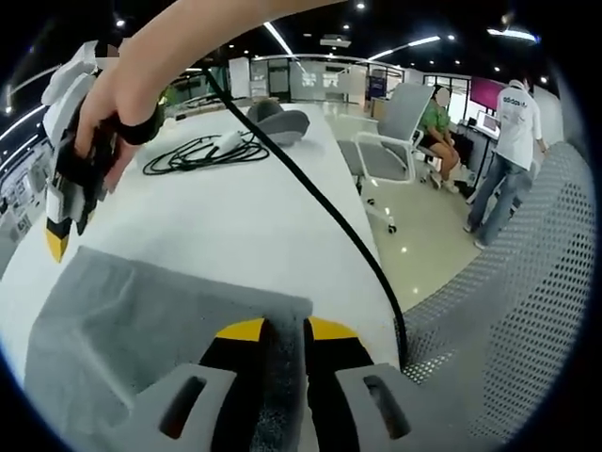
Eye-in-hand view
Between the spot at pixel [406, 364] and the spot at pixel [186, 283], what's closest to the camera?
The spot at pixel [406, 364]
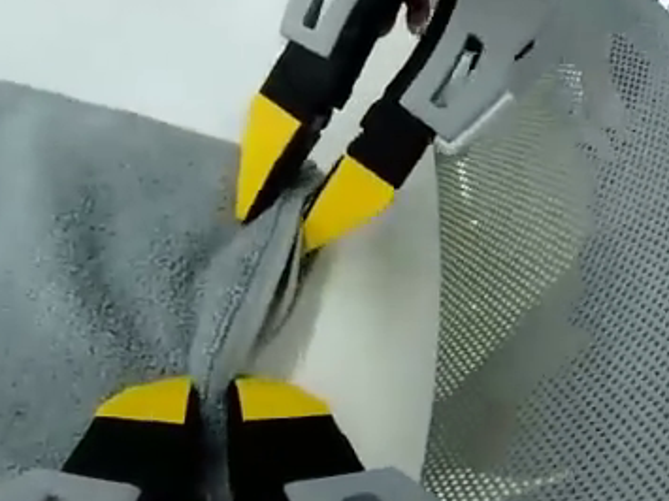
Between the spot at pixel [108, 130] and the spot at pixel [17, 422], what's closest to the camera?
The spot at pixel [17, 422]
